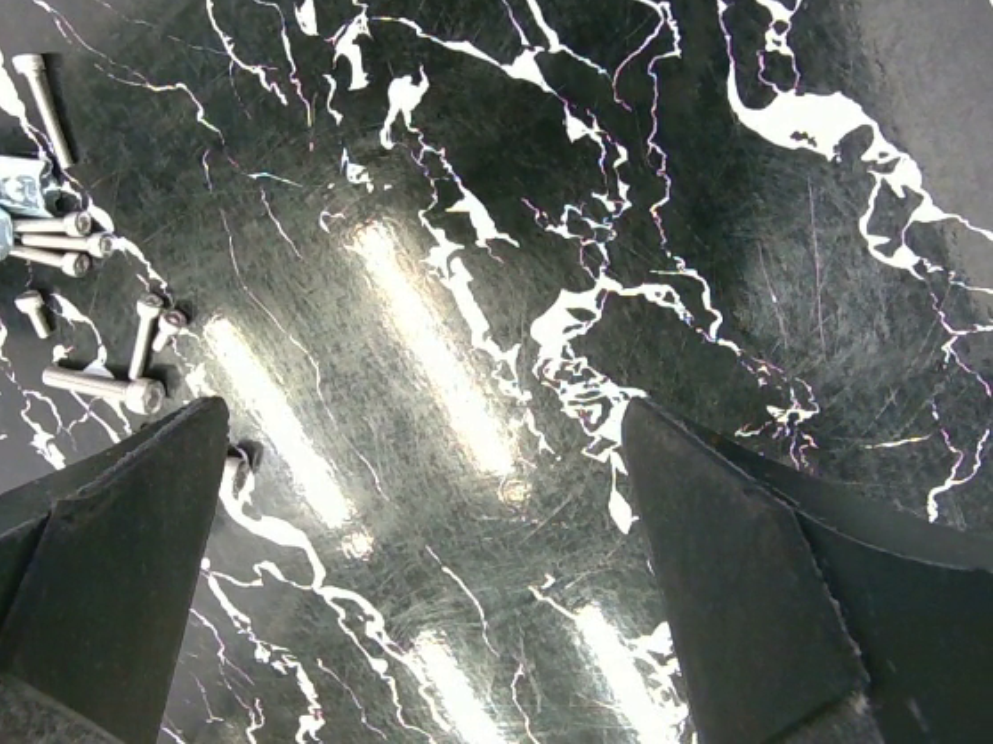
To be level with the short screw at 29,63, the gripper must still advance 12 centimetres.
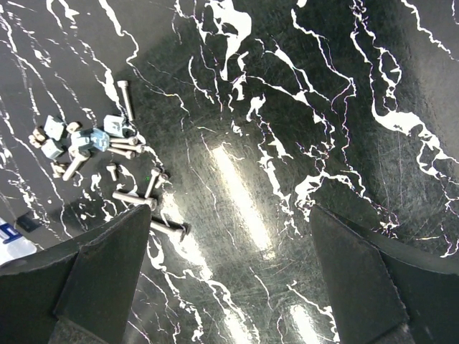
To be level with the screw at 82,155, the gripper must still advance 11 centimetres.
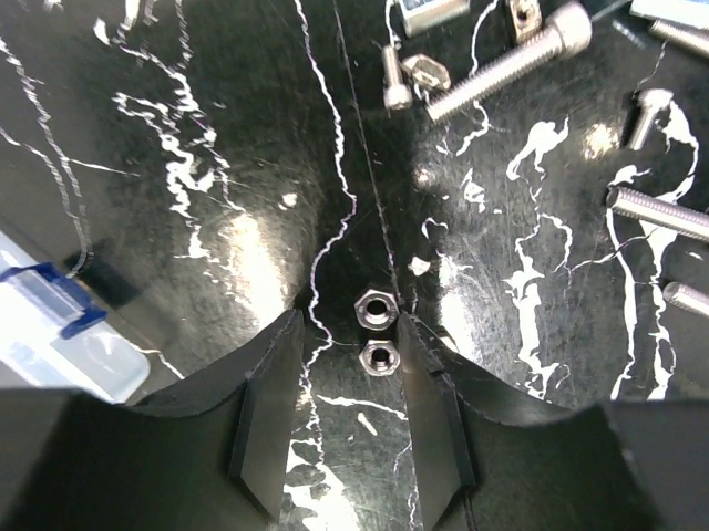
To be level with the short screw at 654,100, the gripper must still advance 4 centimetres.
